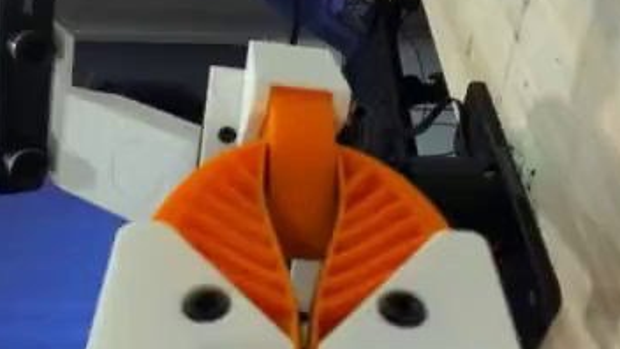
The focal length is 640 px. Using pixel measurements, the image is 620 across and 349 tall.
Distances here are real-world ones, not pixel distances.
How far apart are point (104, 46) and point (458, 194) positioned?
2.107 meters

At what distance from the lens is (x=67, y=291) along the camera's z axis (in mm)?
1871

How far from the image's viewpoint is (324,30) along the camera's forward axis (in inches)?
35.94

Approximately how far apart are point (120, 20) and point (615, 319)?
7.322 feet

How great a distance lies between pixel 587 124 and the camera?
330 millimetres

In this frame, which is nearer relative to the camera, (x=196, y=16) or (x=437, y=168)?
(x=437, y=168)

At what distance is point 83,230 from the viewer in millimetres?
2001

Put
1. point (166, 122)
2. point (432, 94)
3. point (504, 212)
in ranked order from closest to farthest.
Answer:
point (166, 122)
point (504, 212)
point (432, 94)

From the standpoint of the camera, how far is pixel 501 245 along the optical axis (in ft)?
1.359

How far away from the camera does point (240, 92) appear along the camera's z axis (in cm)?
26.4

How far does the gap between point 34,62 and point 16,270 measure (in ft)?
5.812

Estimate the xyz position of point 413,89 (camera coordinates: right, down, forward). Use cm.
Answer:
(14.1, -11.9, 88.8)

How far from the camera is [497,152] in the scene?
0.429m

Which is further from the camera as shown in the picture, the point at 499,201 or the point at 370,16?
the point at 370,16

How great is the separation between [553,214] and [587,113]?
0.064m

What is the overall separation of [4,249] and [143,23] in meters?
0.914

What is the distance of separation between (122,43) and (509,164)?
6.916 feet

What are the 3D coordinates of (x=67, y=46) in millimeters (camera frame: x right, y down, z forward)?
(-123, -65, 319)

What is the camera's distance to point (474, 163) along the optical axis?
0.432 m

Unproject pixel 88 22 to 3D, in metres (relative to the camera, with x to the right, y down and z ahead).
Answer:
(-0.807, -0.556, 2.281)

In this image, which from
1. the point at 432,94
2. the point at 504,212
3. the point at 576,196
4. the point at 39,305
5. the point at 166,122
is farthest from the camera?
the point at 39,305

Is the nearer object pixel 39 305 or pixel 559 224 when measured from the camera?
pixel 559 224

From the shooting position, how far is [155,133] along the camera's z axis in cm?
30.2
